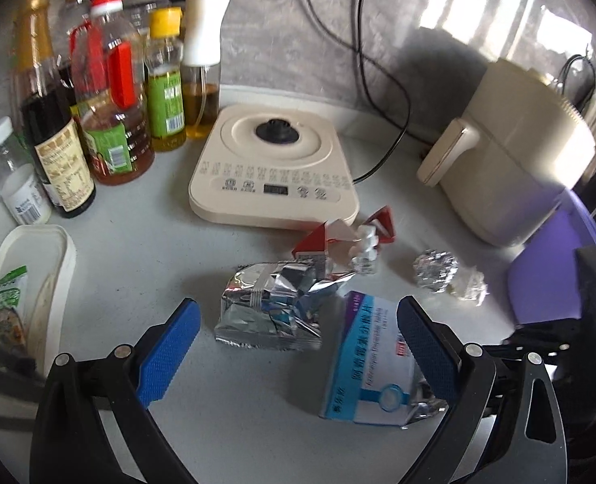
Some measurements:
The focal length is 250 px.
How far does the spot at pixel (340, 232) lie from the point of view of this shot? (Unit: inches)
Estimated at 8.0 in.

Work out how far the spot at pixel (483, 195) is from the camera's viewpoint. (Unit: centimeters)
27.2 cm from the camera.

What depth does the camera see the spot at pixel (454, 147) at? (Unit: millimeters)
About 259 mm.

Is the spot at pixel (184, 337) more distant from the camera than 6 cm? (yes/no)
Yes

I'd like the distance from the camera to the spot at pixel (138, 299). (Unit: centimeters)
Roughly 17.0 cm.

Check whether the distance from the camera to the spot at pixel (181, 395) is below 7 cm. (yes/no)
No

